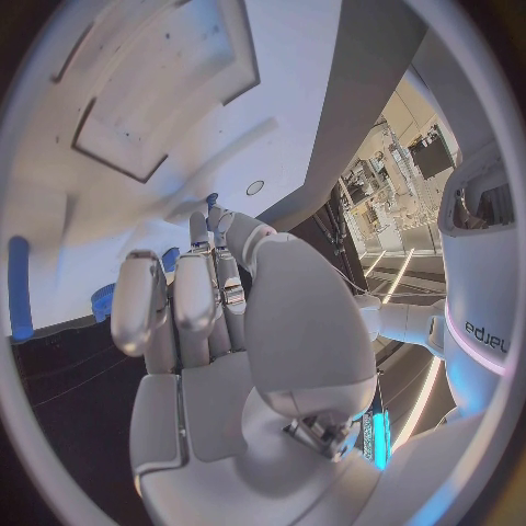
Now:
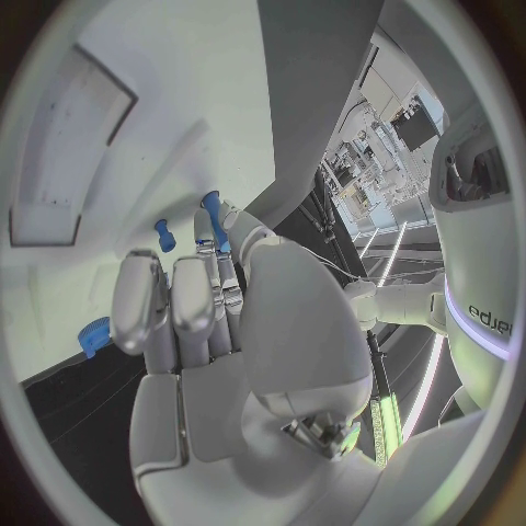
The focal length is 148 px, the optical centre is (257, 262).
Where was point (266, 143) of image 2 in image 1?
[308, 149]
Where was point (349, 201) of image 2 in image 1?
[359, 219]
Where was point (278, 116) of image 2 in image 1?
[322, 129]
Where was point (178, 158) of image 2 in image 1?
[246, 141]
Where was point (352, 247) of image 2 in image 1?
[359, 264]
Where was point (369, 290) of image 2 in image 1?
[374, 304]
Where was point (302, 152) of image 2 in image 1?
[330, 164]
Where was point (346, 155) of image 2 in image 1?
[361, 172]
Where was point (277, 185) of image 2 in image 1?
[301, 191]
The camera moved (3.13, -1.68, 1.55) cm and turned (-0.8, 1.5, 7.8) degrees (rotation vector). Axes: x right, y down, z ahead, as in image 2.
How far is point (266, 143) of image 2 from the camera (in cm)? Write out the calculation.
Match in image 1: (308, 149)
Lens distortion: too large to triangulate
Estimated depth ≈ 13.4 cm
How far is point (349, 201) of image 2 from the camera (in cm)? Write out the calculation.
Match in image 1: (359, 219)
Lens distortion: too large to triangulate
Estimated depth ≈ 303.5 cm
